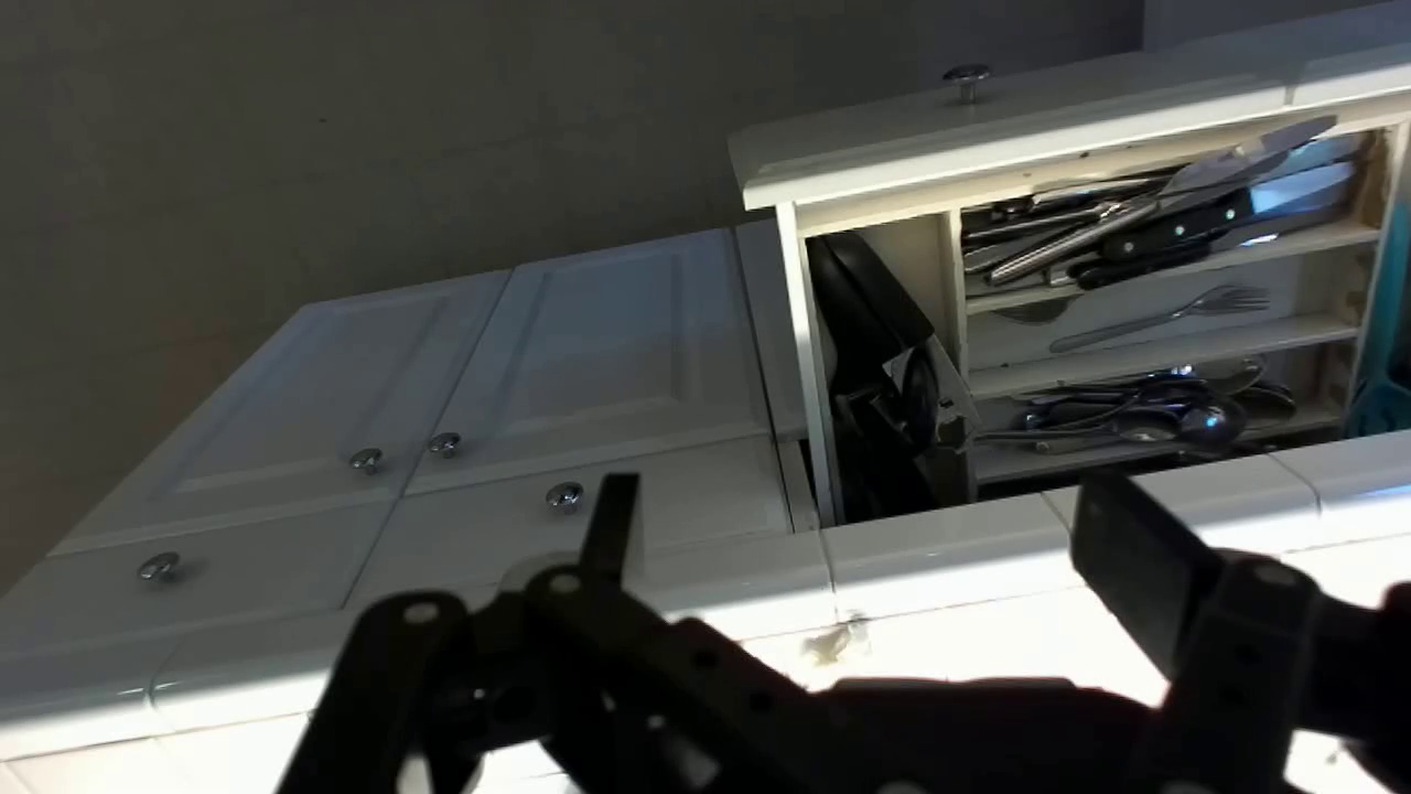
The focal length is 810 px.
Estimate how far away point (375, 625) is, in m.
0.105
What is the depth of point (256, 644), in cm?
56.5
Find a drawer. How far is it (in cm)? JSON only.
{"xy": [463, 530], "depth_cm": 65.6}
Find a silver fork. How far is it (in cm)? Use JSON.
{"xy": [1231, 299], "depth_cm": 61.7}
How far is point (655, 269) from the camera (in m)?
1.125
